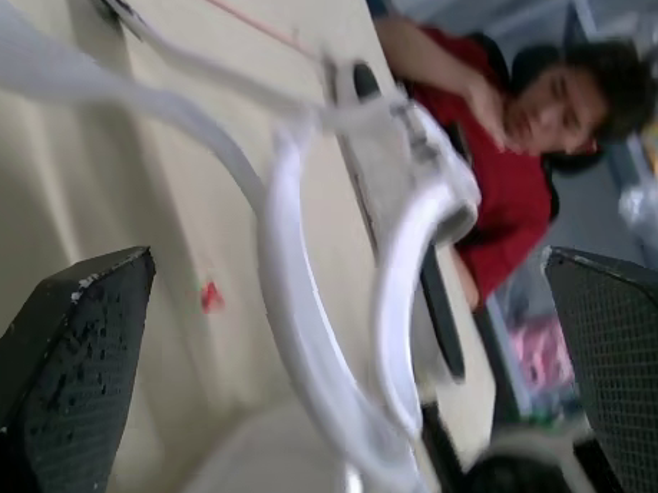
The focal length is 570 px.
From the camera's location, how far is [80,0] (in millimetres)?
165

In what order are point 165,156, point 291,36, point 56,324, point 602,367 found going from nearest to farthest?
point 56,324, point 602,367, point 165,156, point 291,36

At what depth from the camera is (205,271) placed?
0.188 meters

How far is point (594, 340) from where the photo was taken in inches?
3.50

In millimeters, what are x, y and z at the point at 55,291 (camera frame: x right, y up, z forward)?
(-35, -6, 71)

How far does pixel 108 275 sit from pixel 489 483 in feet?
0.715

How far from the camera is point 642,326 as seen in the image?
0.076 metres

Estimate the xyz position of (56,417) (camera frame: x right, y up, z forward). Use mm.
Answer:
(-31, -20, 63)

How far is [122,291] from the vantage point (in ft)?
0.280

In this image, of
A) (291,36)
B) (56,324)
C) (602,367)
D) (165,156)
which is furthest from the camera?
(291,36)

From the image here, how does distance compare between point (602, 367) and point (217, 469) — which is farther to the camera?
point (217, 469)

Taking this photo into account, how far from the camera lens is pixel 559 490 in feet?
0.776

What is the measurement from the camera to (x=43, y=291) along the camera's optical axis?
7.1 cm

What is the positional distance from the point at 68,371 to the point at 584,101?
1.039 metres

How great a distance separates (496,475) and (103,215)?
0.197 m

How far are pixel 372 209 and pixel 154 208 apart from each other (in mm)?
264

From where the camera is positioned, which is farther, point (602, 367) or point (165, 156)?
point (165, 156)

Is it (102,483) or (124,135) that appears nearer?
(102,483)

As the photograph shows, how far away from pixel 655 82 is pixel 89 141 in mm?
1031

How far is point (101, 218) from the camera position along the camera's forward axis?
0.147 metres

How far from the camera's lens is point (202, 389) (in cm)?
16.9

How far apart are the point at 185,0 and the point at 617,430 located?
0.727 ft

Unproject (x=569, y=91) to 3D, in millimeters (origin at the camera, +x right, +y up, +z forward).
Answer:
(408, 264, 960)
